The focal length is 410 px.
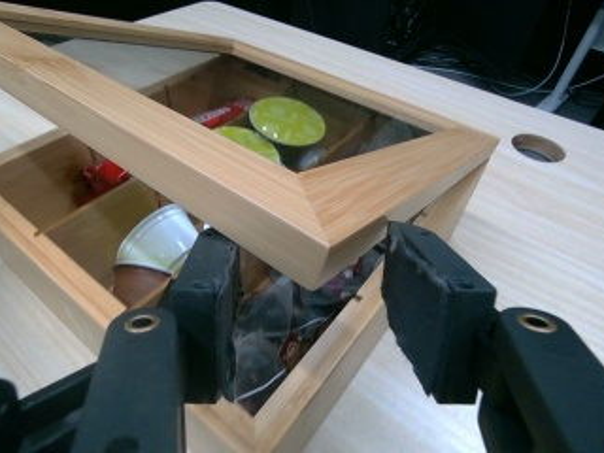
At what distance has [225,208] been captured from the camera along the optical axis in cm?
8.5

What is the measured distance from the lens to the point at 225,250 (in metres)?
0.08

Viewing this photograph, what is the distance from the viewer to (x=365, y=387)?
230 mm

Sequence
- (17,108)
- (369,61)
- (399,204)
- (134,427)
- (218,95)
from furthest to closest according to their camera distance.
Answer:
(369,61)
(17,108)
(218,95)
(399,204)
(134,427)

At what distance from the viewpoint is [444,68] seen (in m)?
2.02

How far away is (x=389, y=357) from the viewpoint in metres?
0.24

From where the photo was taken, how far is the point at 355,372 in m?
0.22

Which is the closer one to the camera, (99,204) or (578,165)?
(99,204)

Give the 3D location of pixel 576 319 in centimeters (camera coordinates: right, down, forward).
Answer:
(17.8, 6.1, 27.6)

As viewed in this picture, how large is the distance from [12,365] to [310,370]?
0.18m

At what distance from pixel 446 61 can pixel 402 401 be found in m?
2.17

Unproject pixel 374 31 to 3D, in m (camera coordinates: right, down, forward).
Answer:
(0.294, -0.798, 1.689)

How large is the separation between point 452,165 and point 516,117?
0.35 metres

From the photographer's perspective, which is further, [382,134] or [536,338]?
[382,134]

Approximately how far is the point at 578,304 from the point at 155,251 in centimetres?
27.5

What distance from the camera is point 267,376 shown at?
0.615ft

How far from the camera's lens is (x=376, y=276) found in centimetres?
19.0

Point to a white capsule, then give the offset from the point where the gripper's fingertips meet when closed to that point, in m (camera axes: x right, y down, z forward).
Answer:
(155,242), offset (-0.083, 0.002, 0.110)
